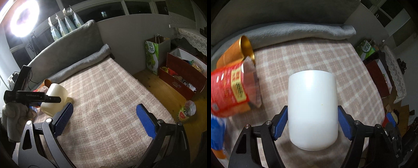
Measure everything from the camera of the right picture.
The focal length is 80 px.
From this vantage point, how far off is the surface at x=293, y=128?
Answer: The camera is 83 millimeters from the surface at x=293, y=128.
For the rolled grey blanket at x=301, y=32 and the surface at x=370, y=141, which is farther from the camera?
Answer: It would be the rolled grey blanket at x=301, y=32.
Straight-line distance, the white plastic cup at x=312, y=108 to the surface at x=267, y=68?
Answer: Roughly 132 millimeters.
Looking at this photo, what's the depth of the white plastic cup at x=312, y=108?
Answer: The depth is 80 millimeters.
